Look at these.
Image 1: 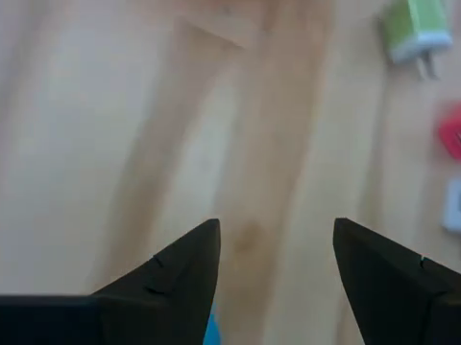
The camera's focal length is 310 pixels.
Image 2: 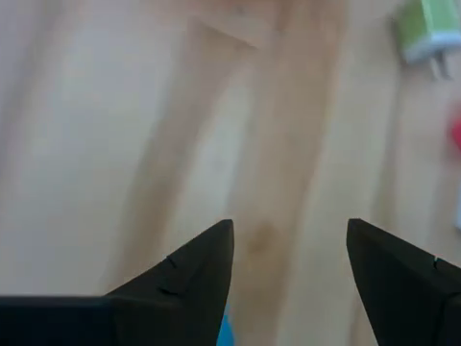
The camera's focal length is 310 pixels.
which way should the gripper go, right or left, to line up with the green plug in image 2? Right.
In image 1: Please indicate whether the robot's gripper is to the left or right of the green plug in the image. Left.
